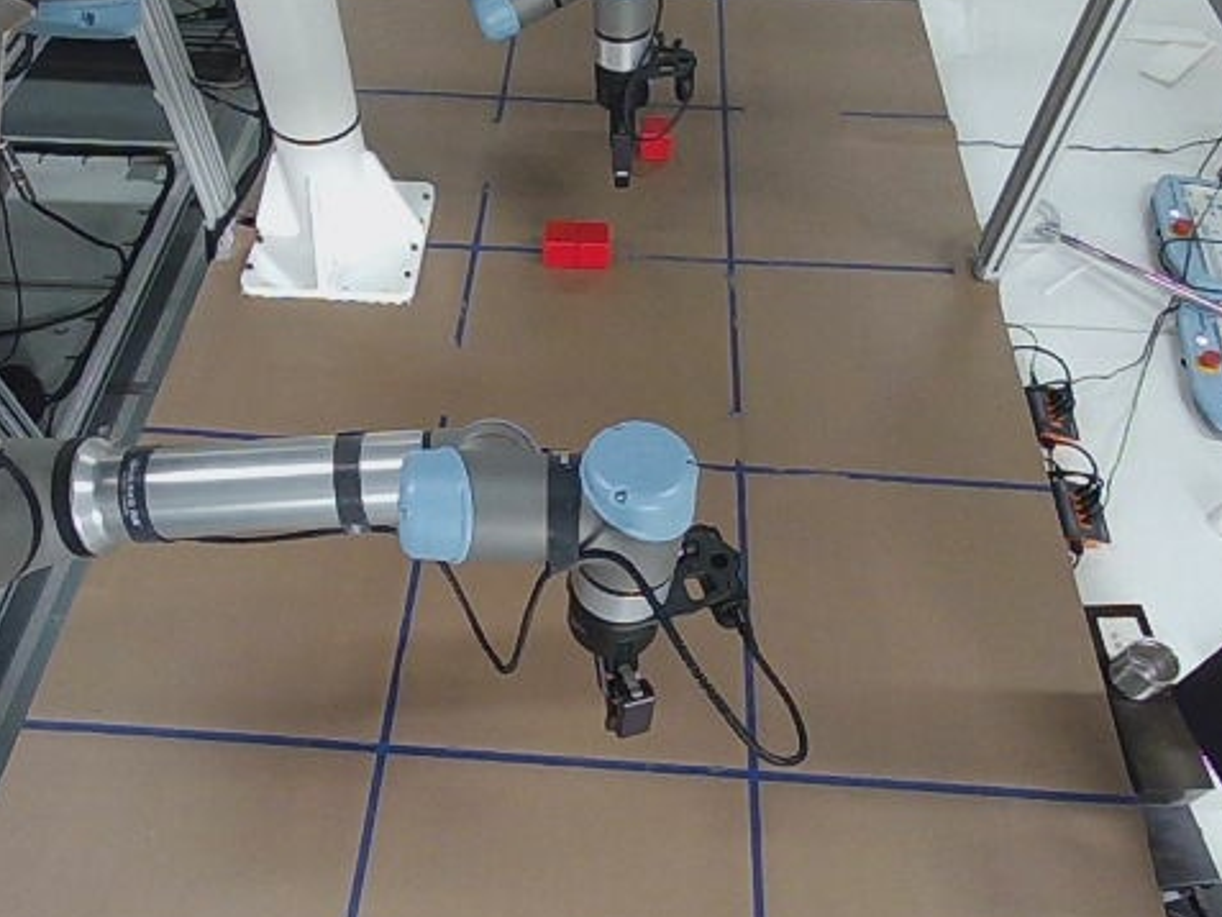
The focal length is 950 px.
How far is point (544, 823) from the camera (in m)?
0.978
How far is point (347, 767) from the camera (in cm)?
101.2
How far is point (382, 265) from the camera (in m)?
1.436
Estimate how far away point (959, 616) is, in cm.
111.8
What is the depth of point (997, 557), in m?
1.160
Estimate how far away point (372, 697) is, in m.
1.058
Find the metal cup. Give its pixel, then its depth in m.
(1143, 667), 1.093 m
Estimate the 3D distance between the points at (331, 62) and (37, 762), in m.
0.896
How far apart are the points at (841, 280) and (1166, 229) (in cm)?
65.7
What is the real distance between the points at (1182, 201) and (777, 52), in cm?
76.8
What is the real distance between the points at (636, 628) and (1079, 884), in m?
0.590
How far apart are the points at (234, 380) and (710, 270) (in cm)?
72.5
